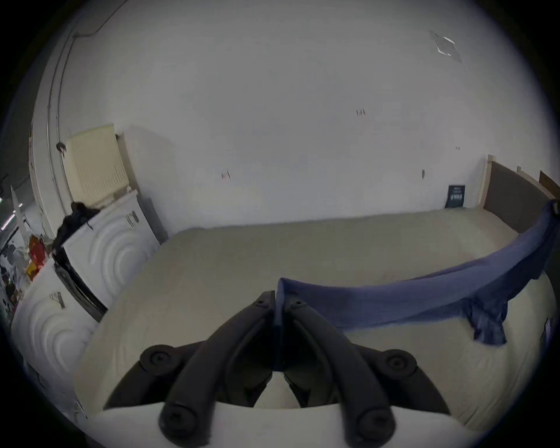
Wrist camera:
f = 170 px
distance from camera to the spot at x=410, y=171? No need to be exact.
Roughly 599mm from the viewpoint.

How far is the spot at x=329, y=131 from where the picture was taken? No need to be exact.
That's 584mm.

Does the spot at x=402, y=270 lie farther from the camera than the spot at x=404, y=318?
yes

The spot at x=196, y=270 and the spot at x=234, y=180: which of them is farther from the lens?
The spot at x=234, y=180 is further.

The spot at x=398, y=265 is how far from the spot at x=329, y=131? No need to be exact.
Just about 555mm.

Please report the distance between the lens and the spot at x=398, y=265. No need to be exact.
The camera is 413mm from the spot at x=398, y=265.

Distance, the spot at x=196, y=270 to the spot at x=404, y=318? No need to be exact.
Close to 672mm.

